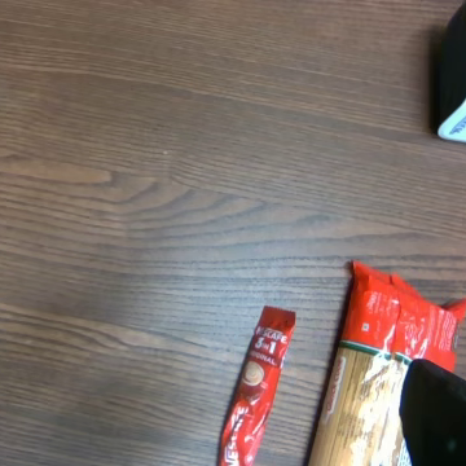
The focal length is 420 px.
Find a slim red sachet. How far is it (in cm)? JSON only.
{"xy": [242, 435], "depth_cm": 30.4}
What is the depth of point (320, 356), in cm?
33.1
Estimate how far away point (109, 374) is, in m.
0.319
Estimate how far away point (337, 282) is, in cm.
34.4
